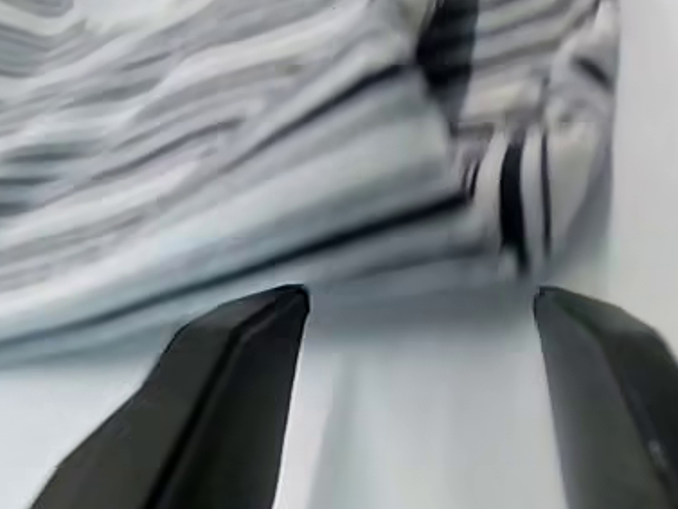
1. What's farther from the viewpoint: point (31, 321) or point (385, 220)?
Point (31, 321).
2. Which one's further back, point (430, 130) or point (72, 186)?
Point (72, 186).
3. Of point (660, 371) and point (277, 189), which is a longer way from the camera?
Point (277, 189).
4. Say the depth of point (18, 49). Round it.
About 27 cm.
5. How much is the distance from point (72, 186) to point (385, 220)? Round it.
About 13 cm.
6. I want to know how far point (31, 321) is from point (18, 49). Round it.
About 16 cm.
